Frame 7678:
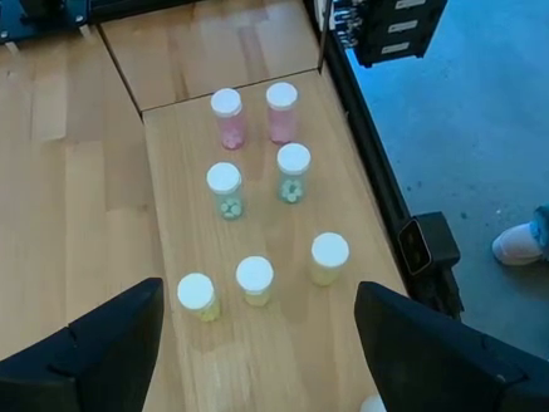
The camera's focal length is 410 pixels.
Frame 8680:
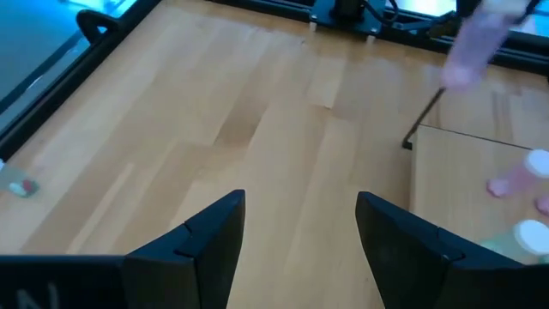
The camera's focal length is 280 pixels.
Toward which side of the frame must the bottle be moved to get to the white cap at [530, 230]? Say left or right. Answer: Right
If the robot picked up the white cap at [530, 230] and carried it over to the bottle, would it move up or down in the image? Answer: Up
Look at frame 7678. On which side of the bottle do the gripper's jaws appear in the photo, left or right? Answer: Right
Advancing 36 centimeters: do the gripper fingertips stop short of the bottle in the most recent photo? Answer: No
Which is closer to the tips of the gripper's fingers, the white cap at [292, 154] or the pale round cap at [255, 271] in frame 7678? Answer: The pale round cap
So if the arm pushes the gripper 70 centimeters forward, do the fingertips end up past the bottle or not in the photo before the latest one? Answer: Yes
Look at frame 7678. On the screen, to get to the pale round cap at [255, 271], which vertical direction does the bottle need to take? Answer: Down
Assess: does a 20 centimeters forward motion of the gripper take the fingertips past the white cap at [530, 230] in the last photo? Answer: Yes
